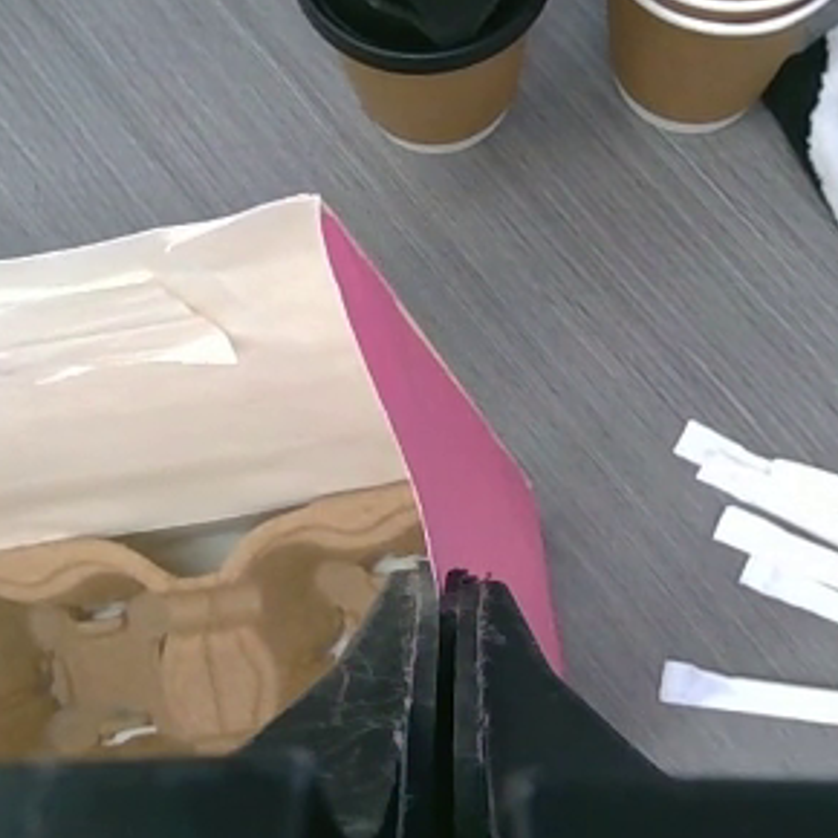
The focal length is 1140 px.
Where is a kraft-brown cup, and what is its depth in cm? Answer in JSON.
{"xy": [437, 88], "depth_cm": 38.9}
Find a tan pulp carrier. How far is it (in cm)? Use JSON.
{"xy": [137, 645], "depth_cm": 35.5}
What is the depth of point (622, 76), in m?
0.440
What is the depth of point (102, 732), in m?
0.362
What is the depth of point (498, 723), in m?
0.093
